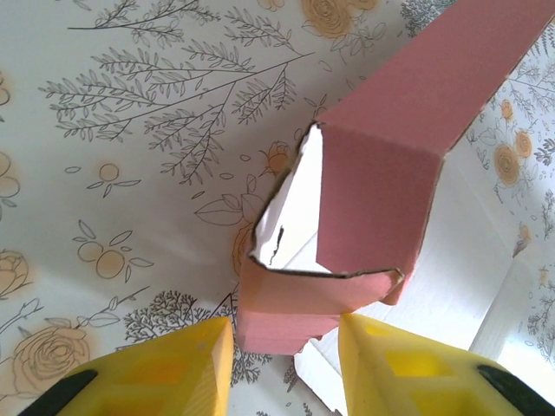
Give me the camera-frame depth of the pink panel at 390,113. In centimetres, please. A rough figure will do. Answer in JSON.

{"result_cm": 7}

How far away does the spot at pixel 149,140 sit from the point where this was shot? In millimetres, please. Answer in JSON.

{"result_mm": 167}

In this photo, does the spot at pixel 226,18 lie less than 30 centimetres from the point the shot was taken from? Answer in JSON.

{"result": true}

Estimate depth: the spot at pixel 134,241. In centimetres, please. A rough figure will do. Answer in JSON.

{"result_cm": 16}

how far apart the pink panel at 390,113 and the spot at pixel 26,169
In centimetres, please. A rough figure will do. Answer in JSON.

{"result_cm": 15}

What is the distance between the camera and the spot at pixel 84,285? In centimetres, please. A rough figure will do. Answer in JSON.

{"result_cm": 15}

